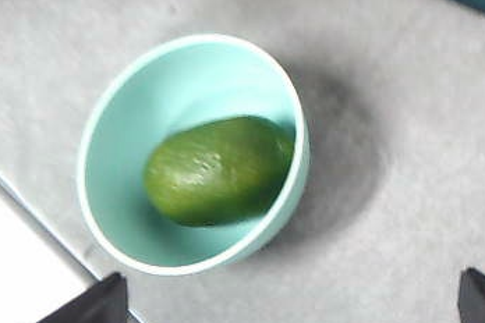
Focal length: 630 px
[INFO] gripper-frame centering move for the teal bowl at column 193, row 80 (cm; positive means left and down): (5.6, 2.2)
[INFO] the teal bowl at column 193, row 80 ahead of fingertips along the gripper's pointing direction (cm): 23.2
